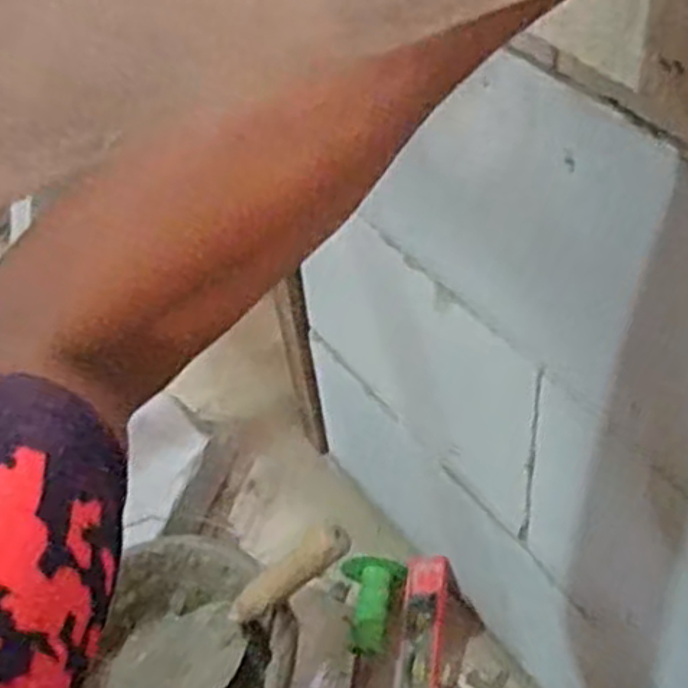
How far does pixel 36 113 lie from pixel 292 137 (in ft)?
0.664

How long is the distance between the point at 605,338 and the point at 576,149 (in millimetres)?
112

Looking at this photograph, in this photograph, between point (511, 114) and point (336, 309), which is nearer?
point (511, 114)

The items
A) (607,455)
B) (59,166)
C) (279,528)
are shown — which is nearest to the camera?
(59,166)

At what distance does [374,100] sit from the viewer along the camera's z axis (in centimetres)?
30.8

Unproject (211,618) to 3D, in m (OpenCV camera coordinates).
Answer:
(-0.120, 0.254, 0.842)

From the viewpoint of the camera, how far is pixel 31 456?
0.958 ft

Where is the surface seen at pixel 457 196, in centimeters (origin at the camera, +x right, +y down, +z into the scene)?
(7.5, -9.2, 60.6)

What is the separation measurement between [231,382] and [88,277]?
869 millimetres

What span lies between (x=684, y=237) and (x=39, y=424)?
29.7 centimetres

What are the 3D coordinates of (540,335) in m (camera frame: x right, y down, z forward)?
(0.128, -0.004, 0.593)

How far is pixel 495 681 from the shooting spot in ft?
2.833

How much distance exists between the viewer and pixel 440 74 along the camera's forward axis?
309 mm

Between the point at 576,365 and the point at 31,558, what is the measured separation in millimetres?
384

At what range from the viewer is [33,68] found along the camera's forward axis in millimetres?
117

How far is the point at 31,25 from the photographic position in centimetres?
11.5

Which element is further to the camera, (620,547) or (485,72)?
(620,547)

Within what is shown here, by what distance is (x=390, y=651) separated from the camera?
86.8cm

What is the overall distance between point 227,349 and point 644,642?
71.1 centimetres

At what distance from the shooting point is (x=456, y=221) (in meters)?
0.620

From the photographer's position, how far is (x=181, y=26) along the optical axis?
12.3 cm

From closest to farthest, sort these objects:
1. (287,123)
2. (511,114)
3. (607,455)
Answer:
(287,123) → (511,114) → (607,455)

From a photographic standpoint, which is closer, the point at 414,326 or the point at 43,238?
the point at 43,238
